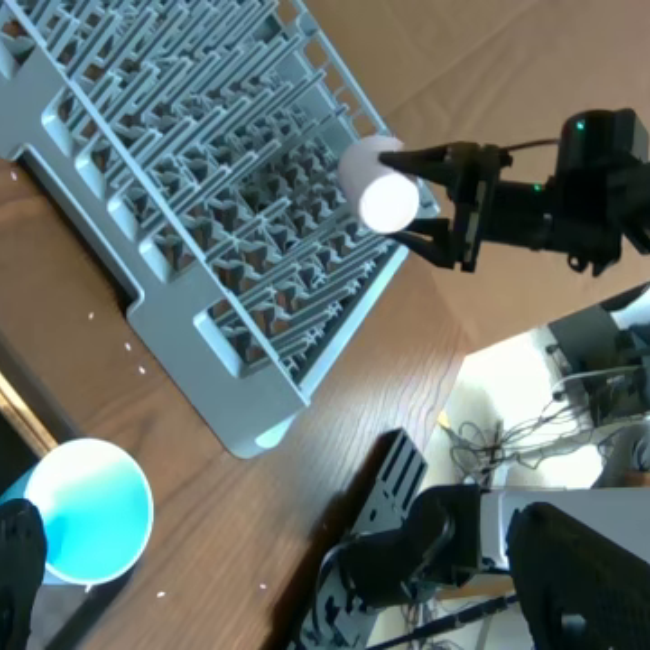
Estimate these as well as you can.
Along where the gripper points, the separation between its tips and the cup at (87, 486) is 20.6 centimeters.
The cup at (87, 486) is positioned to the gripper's left.
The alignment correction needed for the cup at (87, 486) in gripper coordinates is 11.9 centimeters left and 17.3 centimeters down.
